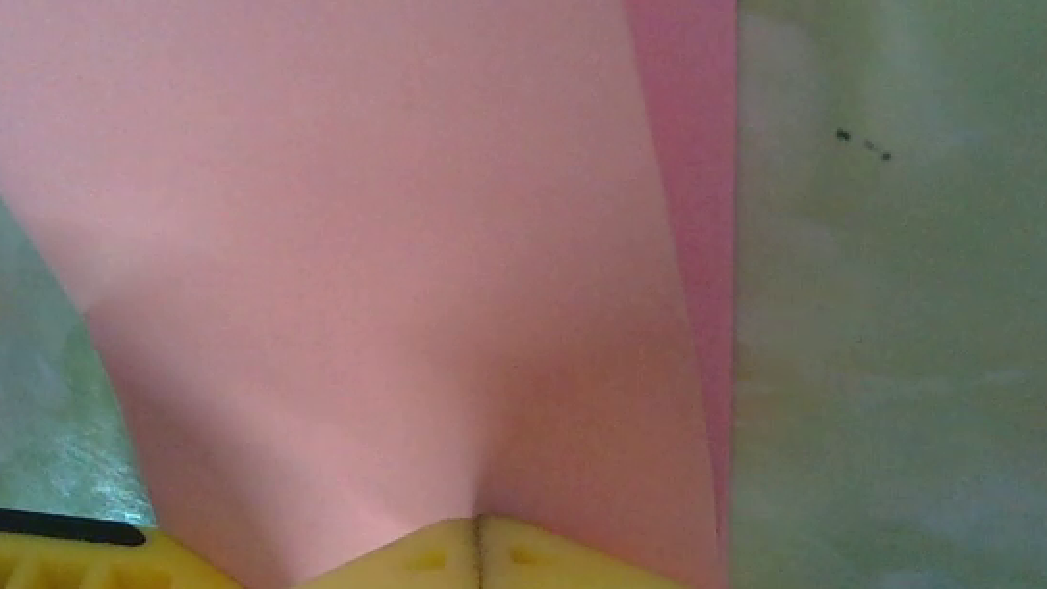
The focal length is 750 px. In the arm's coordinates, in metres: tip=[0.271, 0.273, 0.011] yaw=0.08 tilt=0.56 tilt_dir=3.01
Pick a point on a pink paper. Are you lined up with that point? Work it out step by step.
Pink paper: at (281, 60)
Going straight down, the gripper lands at: (485, 545)
Error right in the image ≈ -0.023 m
Error up in the image ≈ 0.059 m
Image right, in the arm's axes = (cos(yaw), sin(yaw)) = (cos(0.08), sin(0.08)) = (0.997, 0.080)
Image up, in the arm's axes = (-sin(yaw), cos(yaw)) = (-0.080, 0.997)
Move = error right × image right + error up × image up = -0.023 × (0.997, 0.080) + 0.059 × (-0.080, 0.997) = (-0.028, 0.057) m
Target = tip + move = (0.271, 0.273) + (-0.028, 0.057) = (0.243, 0.330) m
Length of the move = √((-0.028)² + 0.057²) = 0.064 m
Lined up (within 0.02 m)? 0.064 ≥ 0.02, so no
